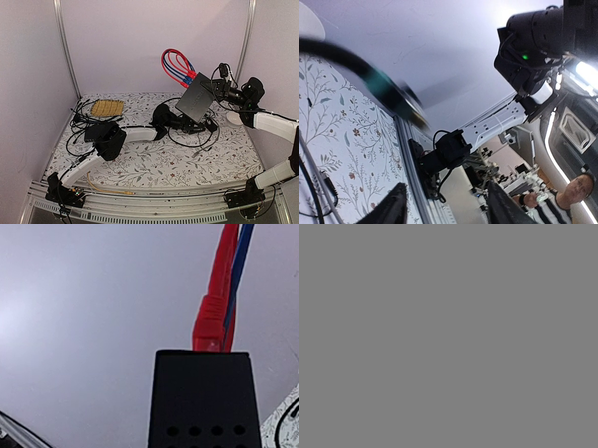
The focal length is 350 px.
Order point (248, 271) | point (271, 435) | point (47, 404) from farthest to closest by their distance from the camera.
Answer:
point (47, 404) → point (248, 271) → point (271, 435)

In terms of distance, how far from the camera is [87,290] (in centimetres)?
86.0

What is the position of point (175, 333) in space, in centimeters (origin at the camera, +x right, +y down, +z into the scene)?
(6.6, -0.5, 86.5)

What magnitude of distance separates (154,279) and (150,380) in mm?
257

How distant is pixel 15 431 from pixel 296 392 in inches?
30.05

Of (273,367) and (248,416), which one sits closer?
(248,416)

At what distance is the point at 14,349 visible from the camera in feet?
2.944

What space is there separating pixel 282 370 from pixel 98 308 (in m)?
0.501

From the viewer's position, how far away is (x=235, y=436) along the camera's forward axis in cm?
7.4

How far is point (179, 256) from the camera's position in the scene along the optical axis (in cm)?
83.7

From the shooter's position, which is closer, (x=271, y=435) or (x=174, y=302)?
(x=271, y=435)

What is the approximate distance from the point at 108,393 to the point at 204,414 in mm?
836

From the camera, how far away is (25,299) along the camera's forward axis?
873mm

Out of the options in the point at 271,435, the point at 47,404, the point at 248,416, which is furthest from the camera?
the point at 47,404

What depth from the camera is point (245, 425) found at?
7.6cm

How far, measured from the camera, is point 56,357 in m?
0.892

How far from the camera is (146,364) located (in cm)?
87.9

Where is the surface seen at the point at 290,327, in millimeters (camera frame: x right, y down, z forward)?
(364, -18, 845)

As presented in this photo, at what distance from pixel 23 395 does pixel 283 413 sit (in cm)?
68.5

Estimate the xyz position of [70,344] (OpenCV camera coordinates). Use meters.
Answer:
(-0.205, 0.022, 0.884)

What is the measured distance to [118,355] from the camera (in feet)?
2.888

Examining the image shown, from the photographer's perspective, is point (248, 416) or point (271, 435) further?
point (271, 435)

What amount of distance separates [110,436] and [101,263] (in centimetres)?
45.4
